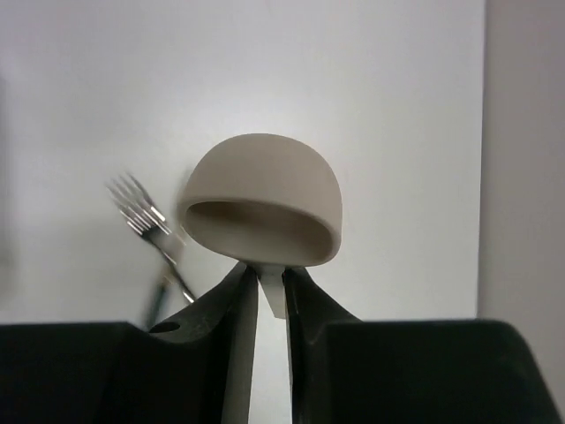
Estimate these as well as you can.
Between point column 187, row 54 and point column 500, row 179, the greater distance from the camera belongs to point column 500, row 179.
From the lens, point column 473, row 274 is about 433 millimetres away.
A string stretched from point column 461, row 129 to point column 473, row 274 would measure 179 millimetres.
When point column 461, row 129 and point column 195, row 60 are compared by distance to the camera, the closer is point column 195, row 60.
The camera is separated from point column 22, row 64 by 282 millimetres.
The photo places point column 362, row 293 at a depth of 386 millimetres.
